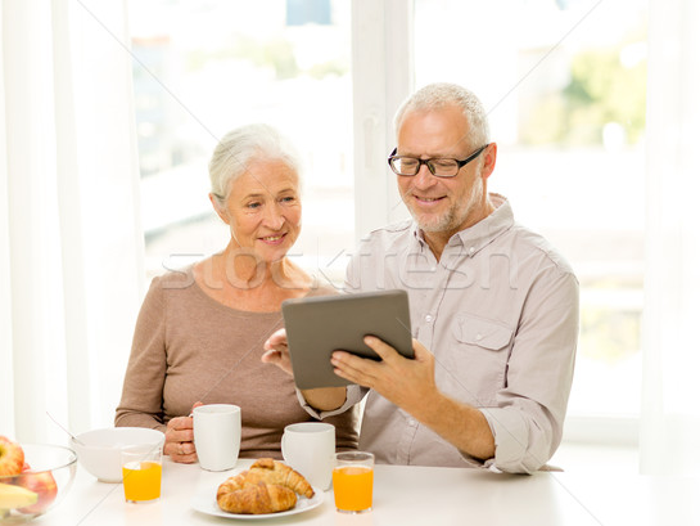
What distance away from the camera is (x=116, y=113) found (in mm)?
2668

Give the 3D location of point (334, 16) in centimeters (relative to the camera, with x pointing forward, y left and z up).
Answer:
(271, 5, 78)

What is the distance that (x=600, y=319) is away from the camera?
2572 millimetres

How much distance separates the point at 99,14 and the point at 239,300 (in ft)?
3.89

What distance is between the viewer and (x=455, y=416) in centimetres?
158

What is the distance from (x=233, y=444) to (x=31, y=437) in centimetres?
139

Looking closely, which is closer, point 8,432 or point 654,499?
point 654,499

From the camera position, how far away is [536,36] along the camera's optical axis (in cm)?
255

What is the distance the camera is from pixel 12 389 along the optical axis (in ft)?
8.77

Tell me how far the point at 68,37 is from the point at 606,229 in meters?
1.75

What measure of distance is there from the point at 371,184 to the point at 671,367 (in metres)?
1.02

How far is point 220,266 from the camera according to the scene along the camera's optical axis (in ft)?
6.72

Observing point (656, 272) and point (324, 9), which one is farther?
point (324, 9)

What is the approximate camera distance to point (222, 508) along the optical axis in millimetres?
1351

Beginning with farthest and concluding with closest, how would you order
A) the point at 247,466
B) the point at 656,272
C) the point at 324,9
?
the point at 324,9 → the point at 656,272 → the point at 247,466

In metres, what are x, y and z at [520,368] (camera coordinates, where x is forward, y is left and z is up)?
(1.74, -0.35, -0.22)

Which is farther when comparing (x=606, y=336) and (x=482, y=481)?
(x=606, y=336)

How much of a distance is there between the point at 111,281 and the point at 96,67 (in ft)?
2.21

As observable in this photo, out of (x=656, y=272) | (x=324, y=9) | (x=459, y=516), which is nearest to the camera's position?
(x=459, y=516)

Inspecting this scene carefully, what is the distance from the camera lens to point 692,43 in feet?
7.32

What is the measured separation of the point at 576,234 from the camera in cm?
257

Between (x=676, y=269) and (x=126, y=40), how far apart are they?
5.80ft

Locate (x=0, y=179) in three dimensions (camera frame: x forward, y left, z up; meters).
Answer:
(2.63, 1.08, 0.26)
